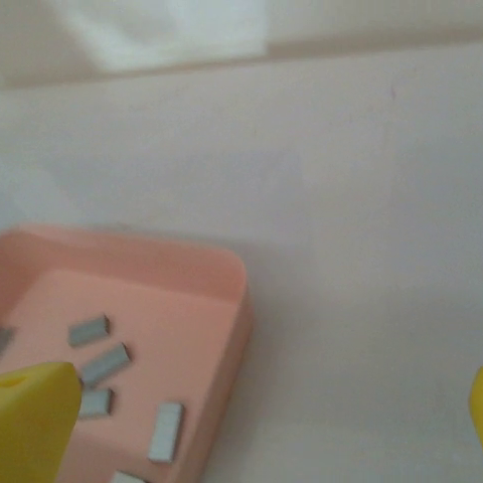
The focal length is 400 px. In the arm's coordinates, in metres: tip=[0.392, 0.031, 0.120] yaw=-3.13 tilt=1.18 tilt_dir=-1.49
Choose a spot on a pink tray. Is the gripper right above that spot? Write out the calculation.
Pink tray: pixel (173, 297)
Spot straight below the gripper: (314, 472)
Offset right in the image ≈ -0.081 m
Offset up in the image ≈ 0.098 m
Image right, in the arm's axes = (cos(yaw), sin(yaw)) = (cos(-3.13), sin(-3.13)) = (-1.000, -0.012)
Image up, in the arm's axes = (-sin(yaw), cos(yaw)) = (0.012, -1.000)
Move = offset right × image right + offset up × image up = -0.081 × (-1.000, -0.012) + 0.098 × (0.012, -1.000) = (0.082, -0.097) m
New position = tip + move = (0.392, 0.031) + (0.082, -0.097) = (0.474, -0.066) m
Length of the move = √(0.082² + (-0.097)²) = 0.127 m
Lined up (within 0.02 m)? 0.127 ≥ 0.02, so no
